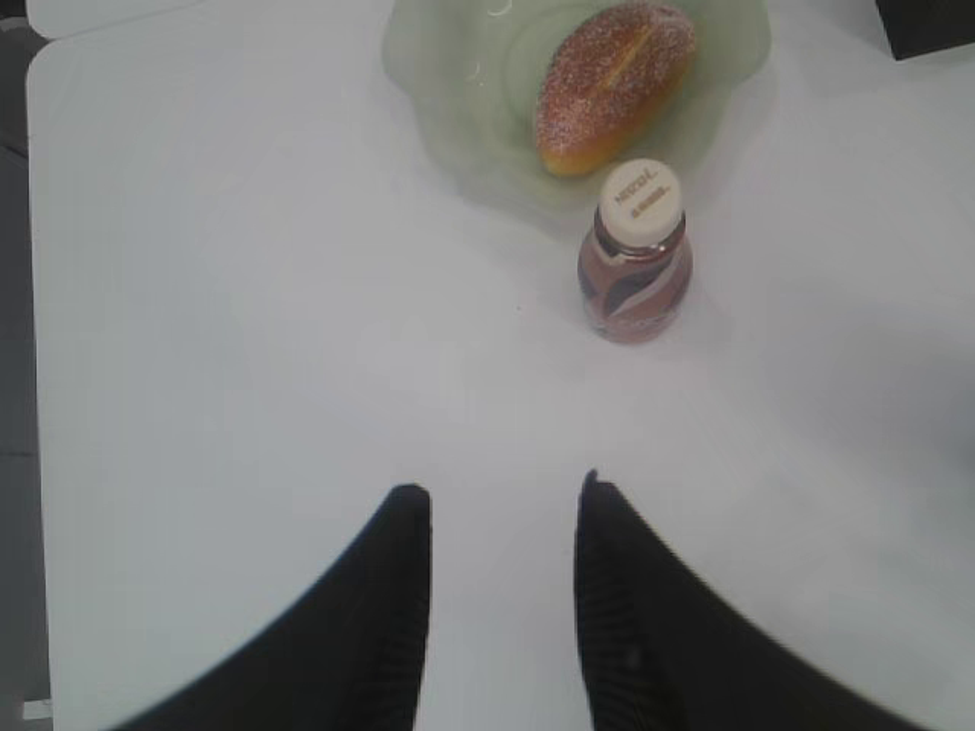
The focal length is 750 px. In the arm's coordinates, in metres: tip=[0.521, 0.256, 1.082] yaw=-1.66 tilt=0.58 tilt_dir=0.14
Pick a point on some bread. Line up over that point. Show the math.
Bread: pixel (625, 61)
Going straight down, the gripper lands at: (576, 504)
Gap right in the image ≈ 0.031 m
Gap up in the image ≈ 0.237 m
Image right, in the arm's axes = (cos(yaw), sin(yaw)) = (cos(-1.66), sin(-1.66)) = (-0.089, -0.996)
Image up, in the arm's axes = (-sin(yaw), cos(yaw)) = (0.996, -0.089)
Move = gap right × image right + gap up × image up = 0.031 × (-0.089, -0.996) + 0.237 × (0.996, -0.089) = (0.233, -0.052) m
Target = tip + move = (0.521, 0.256) + (0.233, -0.052) = (0.754, 0.204) m
Distance to move = √(0.233² + (-0.052)²) = 0.239 m
Lined up before moving (within 0.02 m)? 0.239 ≥ 0.02, so no
